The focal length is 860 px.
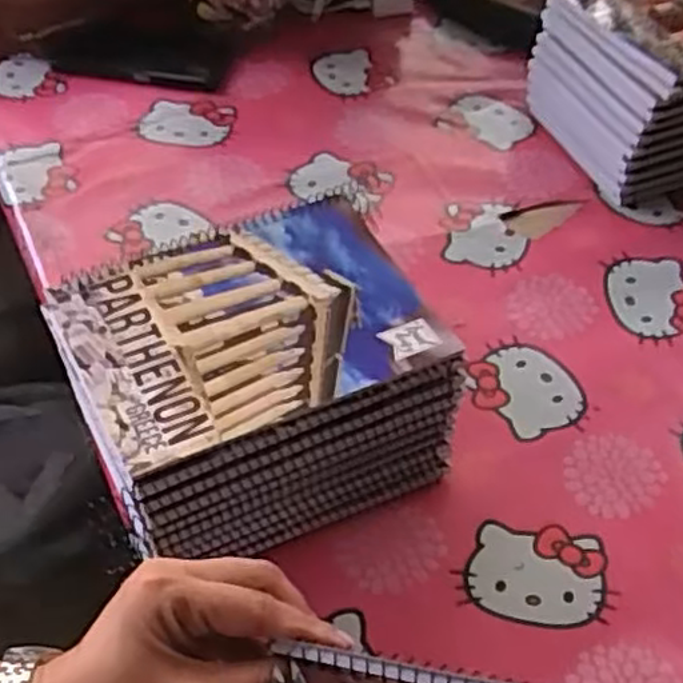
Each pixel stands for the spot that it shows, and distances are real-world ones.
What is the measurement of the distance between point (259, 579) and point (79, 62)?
64.7 cm

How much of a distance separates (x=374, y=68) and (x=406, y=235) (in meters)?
0.229

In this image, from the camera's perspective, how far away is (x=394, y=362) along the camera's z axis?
1.577 feet

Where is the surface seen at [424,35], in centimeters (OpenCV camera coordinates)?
(8.1, -29.9, 91.5)

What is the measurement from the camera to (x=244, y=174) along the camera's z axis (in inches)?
29.92

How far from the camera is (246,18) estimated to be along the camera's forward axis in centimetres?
86.4

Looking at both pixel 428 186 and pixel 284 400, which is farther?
pixel 428 186

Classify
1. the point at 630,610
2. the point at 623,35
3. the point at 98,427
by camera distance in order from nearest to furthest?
the point at 98,427 < the point at 630,610 < the point at 623,35

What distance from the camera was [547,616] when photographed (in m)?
0.496

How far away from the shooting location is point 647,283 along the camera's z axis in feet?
2.230

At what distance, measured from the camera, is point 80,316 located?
49.2cm

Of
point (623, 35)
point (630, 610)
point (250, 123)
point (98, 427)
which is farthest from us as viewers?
point (250, 123)

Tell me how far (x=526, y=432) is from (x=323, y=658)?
0.976 ft

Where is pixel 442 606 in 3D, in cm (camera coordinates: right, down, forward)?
(6.0, 15.8, 49.8)

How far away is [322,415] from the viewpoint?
461 mm

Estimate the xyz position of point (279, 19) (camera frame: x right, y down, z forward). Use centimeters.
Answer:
(-6.3, -31.3, 90.2)

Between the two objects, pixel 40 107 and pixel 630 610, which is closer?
pixel 630 610

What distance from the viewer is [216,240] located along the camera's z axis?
534 mm

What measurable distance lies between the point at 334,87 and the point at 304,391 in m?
0.462

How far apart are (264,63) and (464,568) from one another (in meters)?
0.551

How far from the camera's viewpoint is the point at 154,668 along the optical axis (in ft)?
1.031

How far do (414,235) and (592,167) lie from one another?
168 mm

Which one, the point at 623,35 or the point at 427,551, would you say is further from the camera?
the point at 623,35
